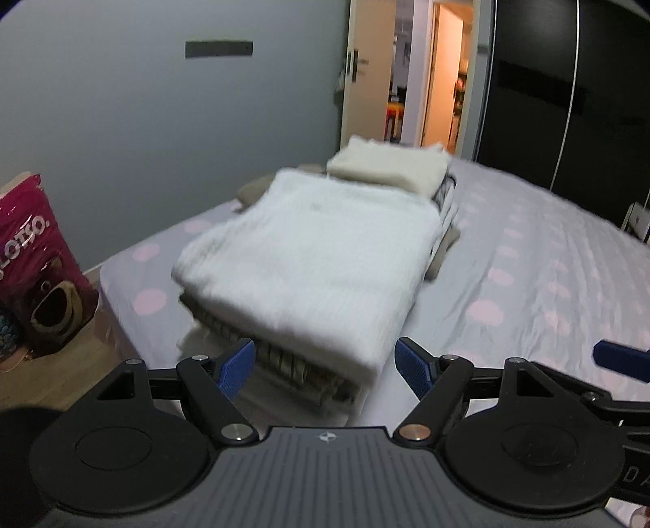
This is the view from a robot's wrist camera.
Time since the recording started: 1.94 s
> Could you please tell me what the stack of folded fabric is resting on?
A bed
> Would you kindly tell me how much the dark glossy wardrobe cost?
I can't tell the wardrobe's price from the photo.
> the depth at the point at 113,405? A rough figure will do. Reply in plain English.
The camera is separated from the point at 113,405 by 6 centimetres.
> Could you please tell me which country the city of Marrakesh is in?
Morocco
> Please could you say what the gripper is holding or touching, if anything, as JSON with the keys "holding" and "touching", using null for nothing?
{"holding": null, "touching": null}
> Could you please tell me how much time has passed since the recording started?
1.94 s
> The cream garment at 389,166 vs the point at 289,96: is the first one nearer the camera?
Yes
> Distance of the point at 503,45 from the lens? A rough figure will do. Reply in plain English.
Along the camera's viewing axis, the point at 503,45 is 168 centimetres out.
